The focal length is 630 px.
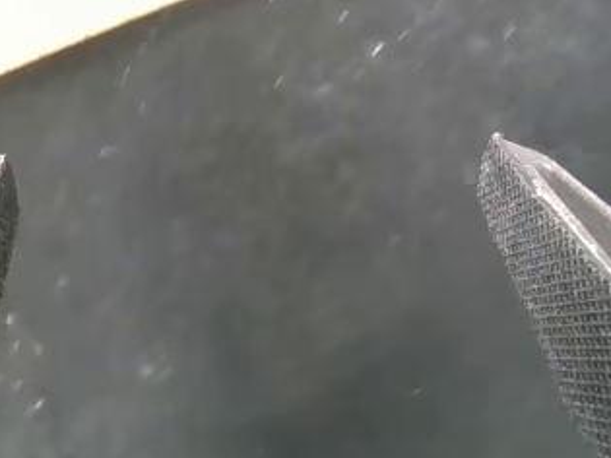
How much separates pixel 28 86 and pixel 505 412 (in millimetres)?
386

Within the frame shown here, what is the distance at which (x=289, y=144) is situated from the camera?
444 mm

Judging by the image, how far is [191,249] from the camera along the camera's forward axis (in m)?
0.409

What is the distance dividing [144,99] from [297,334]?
0.655 ft

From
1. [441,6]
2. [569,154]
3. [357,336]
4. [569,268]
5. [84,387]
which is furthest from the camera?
[441,6]

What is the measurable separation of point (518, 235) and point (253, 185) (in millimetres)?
323

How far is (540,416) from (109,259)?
0.277 m

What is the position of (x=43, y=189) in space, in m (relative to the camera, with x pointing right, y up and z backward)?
(-0.181, 0.027, -0.411)

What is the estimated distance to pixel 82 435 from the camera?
1.187 feet

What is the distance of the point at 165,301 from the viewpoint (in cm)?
39.5

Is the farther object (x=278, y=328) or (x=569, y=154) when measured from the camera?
(x=569, y=154)

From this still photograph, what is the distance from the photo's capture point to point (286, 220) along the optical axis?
16.70 inches

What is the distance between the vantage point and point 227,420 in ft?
1.234

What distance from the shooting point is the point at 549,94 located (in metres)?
0.482

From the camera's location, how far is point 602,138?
47.3 cm

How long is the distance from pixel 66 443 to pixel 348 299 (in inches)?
7.57

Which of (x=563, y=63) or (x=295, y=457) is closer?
(x=295, y=457)

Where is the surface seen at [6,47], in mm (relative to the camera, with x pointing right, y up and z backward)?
(-215, 131, -417)

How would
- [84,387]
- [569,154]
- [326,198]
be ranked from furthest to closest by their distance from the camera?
[569,154] > [326,198] > [84,387]

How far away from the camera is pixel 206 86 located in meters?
0.453

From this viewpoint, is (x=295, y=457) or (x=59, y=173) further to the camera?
(x=59, y=173)

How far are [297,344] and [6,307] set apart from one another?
0.613 feet

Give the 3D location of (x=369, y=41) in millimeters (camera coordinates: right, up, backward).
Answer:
(47, 142, -481)
